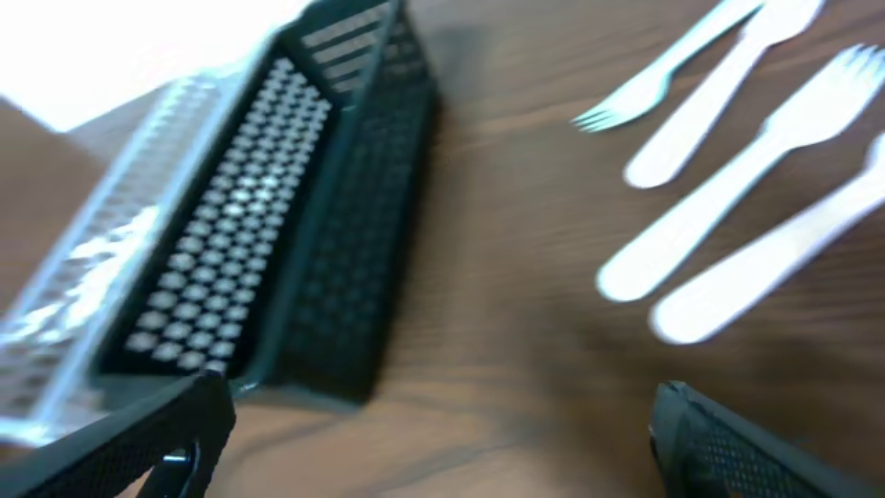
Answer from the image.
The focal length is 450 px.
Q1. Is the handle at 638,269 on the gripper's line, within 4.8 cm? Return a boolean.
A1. false

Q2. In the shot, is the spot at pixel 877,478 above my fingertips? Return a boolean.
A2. false

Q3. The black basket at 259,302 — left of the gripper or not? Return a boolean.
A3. true

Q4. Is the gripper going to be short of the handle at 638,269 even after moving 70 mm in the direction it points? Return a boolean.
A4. true

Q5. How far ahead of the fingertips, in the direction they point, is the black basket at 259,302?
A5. 18.9 cm

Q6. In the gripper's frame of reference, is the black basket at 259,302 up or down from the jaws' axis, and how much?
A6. down by 9.0 cm

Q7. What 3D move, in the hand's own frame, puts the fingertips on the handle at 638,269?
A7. right by 9.2 cm / down by 2.5 cm / forward by 11.4 cm

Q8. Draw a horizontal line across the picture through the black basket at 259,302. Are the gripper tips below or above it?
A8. below

